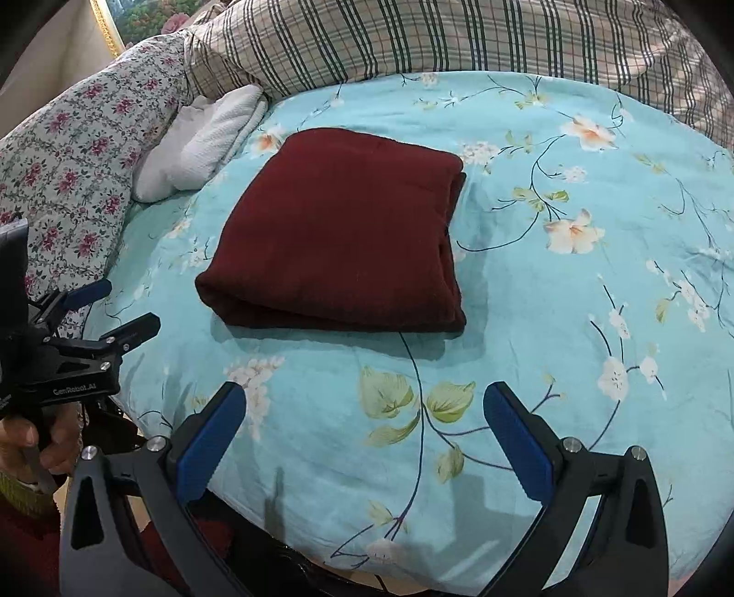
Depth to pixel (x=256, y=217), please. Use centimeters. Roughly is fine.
Maybe 24 centimeters.
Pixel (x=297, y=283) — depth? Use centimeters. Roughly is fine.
About 20 centimeters.
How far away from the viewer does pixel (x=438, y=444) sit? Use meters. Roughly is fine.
It's 0.15 meters away.
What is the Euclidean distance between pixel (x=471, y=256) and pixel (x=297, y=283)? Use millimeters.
Looks like 152 millimeters.
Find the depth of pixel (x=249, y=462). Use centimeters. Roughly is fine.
About 18 centimeters from the camera.
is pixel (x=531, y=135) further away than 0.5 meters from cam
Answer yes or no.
No
